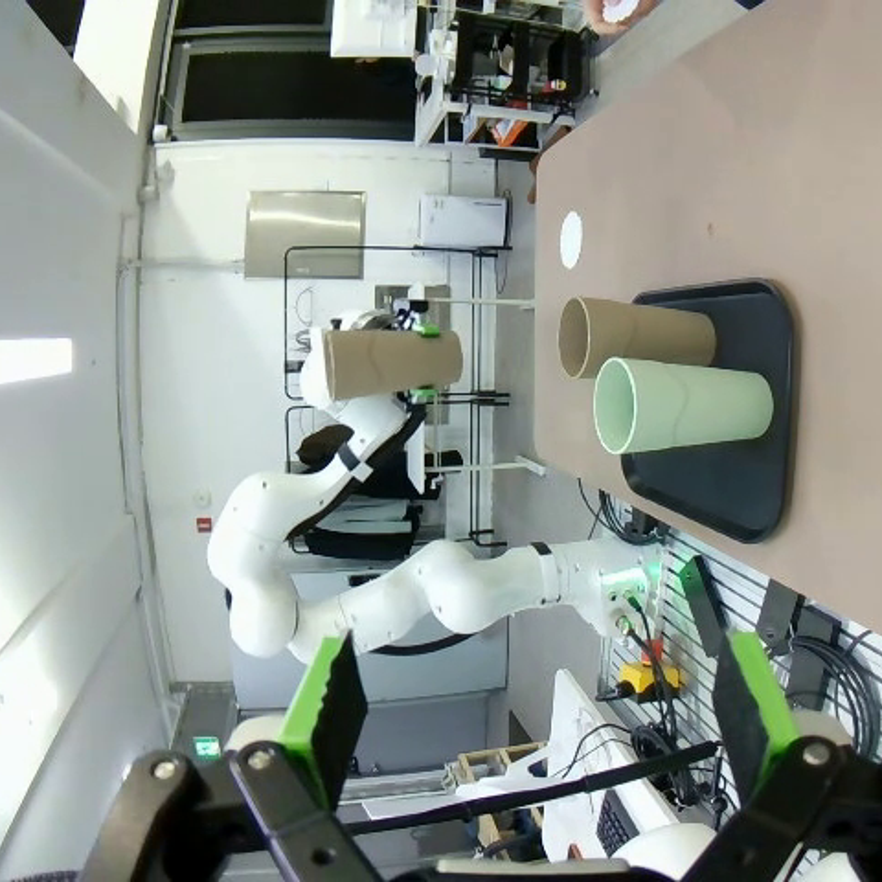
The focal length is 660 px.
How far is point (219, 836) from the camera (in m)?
0.087
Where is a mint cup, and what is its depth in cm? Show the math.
Position in the image: (651, 405)
Endpoints: (683, 366), (683, 445)
Span in pixels = 445 - 366 = 79 px
Physical span ≈ 7.2 cm
Distance = focal length × physical span / span in pixels = 660 × 7.2 / 79 = 60.2 cm
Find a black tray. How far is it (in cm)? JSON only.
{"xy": [728, 486], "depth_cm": 68.0}
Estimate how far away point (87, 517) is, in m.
3.198
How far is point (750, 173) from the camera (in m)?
0.600
